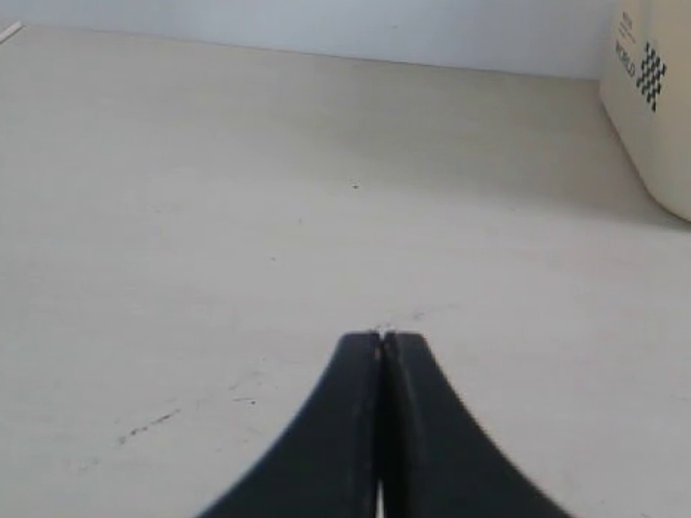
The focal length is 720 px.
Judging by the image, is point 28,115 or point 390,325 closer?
point 390,325

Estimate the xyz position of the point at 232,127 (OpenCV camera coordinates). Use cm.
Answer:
(-8.7, -10.1, 55.8)

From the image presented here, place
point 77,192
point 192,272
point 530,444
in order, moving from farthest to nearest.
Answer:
point 77,192, point 192,272, point 530,444

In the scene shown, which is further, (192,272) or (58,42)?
(58,42)

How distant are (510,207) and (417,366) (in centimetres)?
40.1

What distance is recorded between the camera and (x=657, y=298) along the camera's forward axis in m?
0.421

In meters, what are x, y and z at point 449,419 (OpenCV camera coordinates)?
(0.013, 0.019, 0.090)

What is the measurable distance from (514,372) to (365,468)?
11.96 inches

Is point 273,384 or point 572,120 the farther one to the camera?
point 572,120

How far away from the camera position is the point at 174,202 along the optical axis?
0.476 m

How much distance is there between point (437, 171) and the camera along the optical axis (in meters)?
0.520

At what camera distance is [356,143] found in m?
0.547

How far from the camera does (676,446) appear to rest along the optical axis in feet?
1.116

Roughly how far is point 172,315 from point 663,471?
9.86 inches

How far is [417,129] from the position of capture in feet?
1.870

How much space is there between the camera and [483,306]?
409 millimetres

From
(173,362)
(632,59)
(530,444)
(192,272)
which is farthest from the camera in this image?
(632,59)

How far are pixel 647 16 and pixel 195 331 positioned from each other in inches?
14.72

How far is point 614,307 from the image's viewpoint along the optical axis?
16.23 inches

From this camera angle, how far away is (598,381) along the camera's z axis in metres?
0.369

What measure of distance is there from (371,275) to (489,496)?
0.353 m

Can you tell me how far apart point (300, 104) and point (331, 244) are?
19.1cm

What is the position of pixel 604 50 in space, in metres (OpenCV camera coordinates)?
(0.237, -0.190, 0.642)
